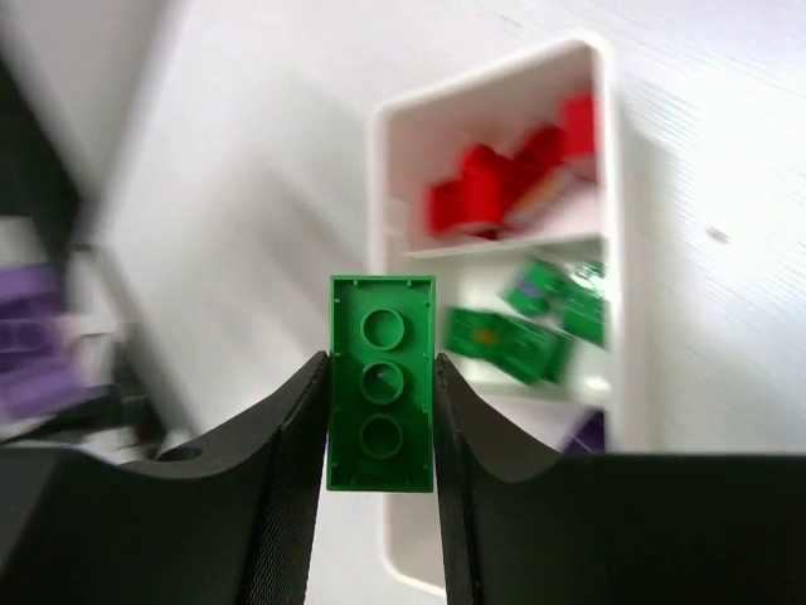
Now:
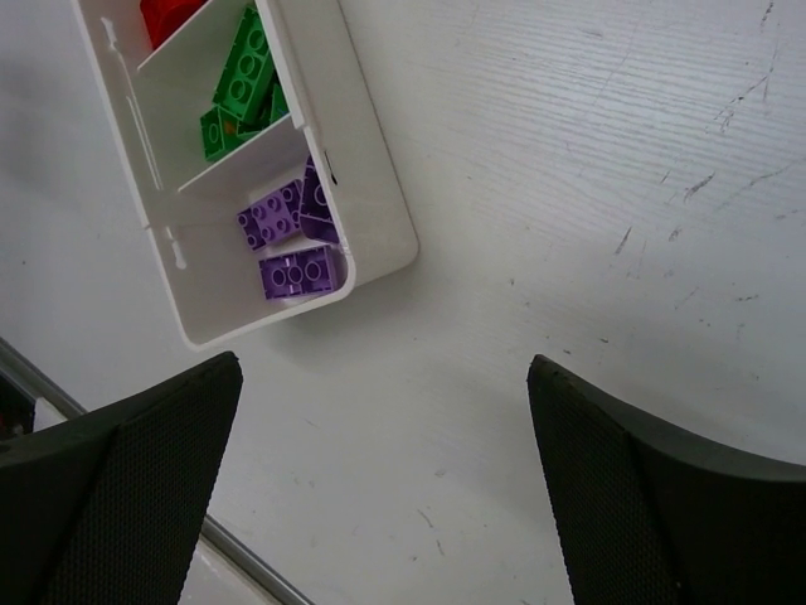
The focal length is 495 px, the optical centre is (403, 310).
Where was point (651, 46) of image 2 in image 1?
out of view
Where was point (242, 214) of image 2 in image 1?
hidden
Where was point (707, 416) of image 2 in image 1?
out of view
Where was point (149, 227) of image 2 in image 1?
hidden
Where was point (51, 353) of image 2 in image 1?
[206, 399]
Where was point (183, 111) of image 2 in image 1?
[436, 296]
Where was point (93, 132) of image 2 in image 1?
[316, 234]
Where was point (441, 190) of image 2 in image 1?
hidden
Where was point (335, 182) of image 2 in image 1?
hidden
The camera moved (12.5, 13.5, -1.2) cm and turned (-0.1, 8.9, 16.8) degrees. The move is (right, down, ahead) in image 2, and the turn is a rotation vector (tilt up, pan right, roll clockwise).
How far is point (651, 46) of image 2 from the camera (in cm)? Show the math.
Same point in image 1: out of view, so can't triangulate
Depth: about 24.6 cm
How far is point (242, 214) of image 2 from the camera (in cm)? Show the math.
Same point in image 1: hidden, so can't triangulate
Depth: about 36.3 cm
